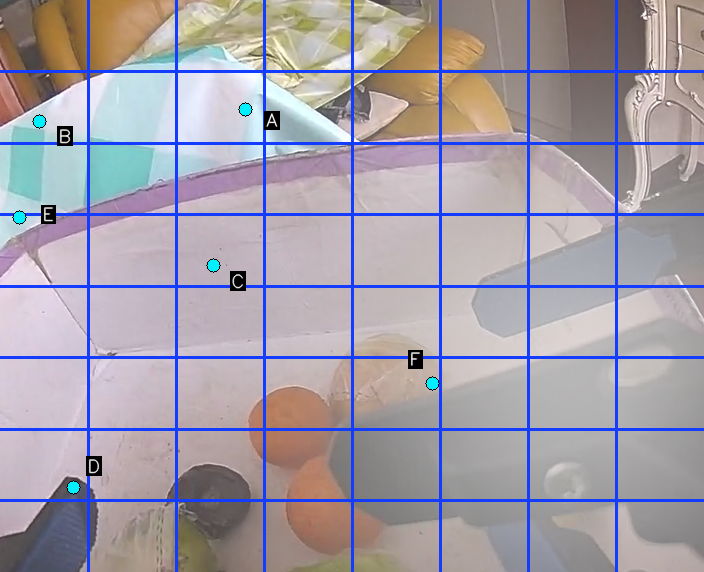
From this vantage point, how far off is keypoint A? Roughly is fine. 27 cm
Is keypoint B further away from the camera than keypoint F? yes
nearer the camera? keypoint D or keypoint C keypoint D
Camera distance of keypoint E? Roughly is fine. 34 cm
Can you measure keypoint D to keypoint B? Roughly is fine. 33 cm
